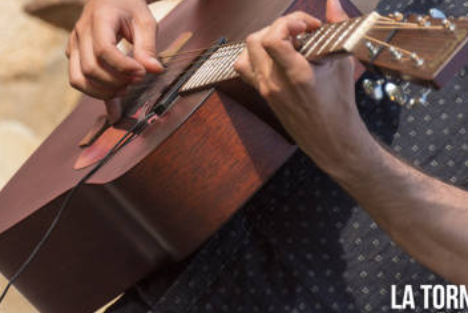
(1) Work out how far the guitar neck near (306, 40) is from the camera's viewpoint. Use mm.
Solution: 1266
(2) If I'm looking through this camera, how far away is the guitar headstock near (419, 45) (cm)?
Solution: 114.7
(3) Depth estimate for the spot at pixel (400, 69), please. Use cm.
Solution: 113.8
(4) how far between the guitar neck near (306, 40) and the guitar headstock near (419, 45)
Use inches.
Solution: 6.2
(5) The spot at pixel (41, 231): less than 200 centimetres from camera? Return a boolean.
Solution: true
